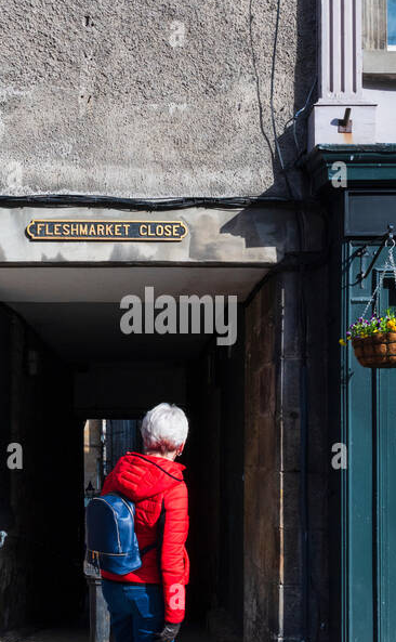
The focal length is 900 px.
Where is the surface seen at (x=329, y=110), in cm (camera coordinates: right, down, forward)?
(95, -152, 666)

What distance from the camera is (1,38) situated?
22.5ft

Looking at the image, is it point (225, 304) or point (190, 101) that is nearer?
point (190, 101)

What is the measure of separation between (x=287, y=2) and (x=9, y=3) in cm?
209

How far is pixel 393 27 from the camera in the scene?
717 centimetres

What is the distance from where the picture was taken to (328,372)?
22.3 ft

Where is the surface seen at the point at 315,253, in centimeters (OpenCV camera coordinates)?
(88, -50, 685)

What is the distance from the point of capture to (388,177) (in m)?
6.50

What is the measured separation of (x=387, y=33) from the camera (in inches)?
279

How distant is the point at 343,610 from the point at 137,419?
14.8 meters

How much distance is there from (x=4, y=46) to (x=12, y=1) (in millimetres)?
341

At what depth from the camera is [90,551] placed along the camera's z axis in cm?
476

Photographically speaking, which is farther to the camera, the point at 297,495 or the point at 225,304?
the point at 225,304

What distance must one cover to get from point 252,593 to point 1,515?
285 centimetres

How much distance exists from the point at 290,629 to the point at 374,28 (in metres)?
4.54

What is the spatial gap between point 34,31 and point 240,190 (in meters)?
1.95

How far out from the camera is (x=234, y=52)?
6.91 metres

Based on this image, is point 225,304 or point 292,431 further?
point 225,304

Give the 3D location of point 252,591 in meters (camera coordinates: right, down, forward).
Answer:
(0.49, 2.43, 8.00)

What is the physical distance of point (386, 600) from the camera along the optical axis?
251 inches

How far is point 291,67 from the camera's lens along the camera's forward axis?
6921mm
